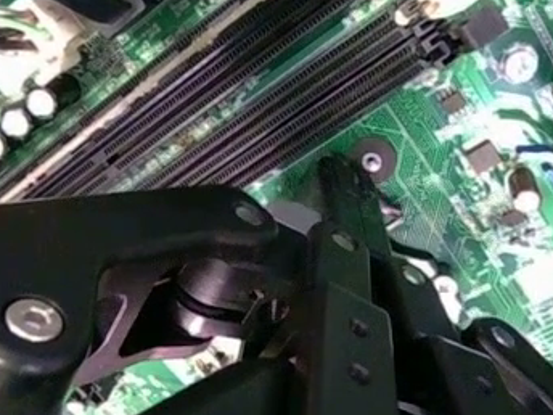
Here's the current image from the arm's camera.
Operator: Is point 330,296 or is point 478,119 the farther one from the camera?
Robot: point 478,119
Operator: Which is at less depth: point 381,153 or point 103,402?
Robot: point 381,153
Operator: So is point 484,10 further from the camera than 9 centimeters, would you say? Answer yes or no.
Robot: yes
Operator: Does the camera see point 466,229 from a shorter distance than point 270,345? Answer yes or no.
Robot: no
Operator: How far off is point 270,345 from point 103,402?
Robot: approximately 11.2 centimeters
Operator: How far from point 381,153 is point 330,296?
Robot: approximately 6.6 centimeters
